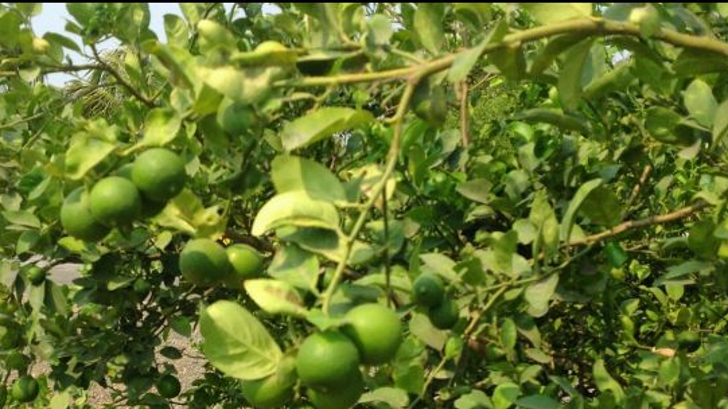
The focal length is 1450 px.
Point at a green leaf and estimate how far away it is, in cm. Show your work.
Pixel: (322, 125)
Edges: (281, 139), (369, 113)
Size in pixels = √((369 − 281)² + (139 − 113)²) = 92 px
True size ≈ 6.9 cm
Distance from the camera = focal length × true size ÷ size in pixels = 1450 × 6.9 ÷ 92 = 108.8 cm
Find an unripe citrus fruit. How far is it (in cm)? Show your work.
Pixel: (374, 332)
Edges: (361, 306), (388, 361)
Size in pixels = √((388 − 361)² + (361 − 306)²) = 61 px
True size ≈ 4.5 cm
Distance from the camera = focal length × true size ÷ size in pixels = 1450 × 4.5 ÷ 61 = 107.0 cm
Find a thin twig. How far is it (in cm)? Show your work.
Pixel: (639, 225)
Edges: (565, 245), (705, 205)
Size in pixels = √((705 − 565)² + (245 − 205)²) = 146 px
True size ≈ 14.2 cm
Distance from the camera = focal length × true size ÷ size in pixels = 1450 × 14.2 ÷ 146 = 141.0 cm
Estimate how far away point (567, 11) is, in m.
1.103
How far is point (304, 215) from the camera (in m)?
1.107
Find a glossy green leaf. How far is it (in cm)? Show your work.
Pixel: (237, 342)
Edges: (203, 308), (272, 373)
Size in pixels = √((272 − 203)² + (373 − 308)²) = 95 px
True size ≈ 6.8 cm
Distance from the camera = focal length × true size ÷ size in pixels = 1450 × 6.8 ÷ 95 = 103.8 cm
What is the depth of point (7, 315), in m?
1.654
